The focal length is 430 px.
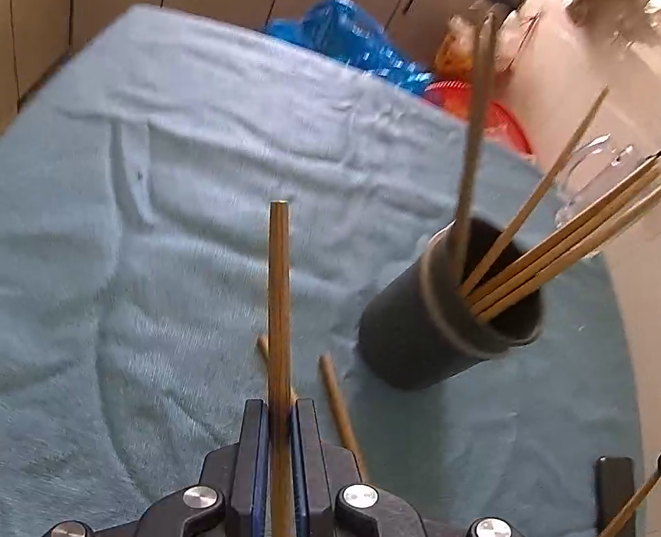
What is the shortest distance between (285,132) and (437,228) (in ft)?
0.537

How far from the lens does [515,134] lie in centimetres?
88.1

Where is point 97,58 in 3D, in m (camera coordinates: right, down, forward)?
(-0.220, -0.213, 0.337)

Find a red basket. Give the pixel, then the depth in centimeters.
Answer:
(504, 123), 89.1 centimeters

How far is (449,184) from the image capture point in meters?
0.439

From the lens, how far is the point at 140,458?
192 millimetres

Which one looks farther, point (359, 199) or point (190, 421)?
point (359, 199)

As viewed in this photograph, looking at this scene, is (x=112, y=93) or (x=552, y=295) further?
(x=552, y=295)

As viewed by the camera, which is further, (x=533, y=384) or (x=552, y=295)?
(x=552, y=295)

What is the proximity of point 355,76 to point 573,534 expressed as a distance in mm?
538

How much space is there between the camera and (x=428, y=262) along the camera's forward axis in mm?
231

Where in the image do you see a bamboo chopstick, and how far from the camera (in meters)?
[279,291], 0.128 meters

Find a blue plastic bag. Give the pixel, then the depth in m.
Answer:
(345, 33), 0.764 m

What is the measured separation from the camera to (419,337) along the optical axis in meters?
0.239

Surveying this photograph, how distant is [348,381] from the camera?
27.0 cm

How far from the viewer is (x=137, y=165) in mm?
290

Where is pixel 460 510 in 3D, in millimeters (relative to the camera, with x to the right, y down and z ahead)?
(94, 163, 252)

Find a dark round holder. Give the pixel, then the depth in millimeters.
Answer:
[450,325], 219 millimeters

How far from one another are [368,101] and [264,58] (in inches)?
4.95

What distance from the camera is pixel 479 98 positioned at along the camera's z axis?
0.181 metres

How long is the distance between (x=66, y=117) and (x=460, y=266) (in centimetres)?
31.5

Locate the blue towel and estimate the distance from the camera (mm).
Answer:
(40,270), 219 mm
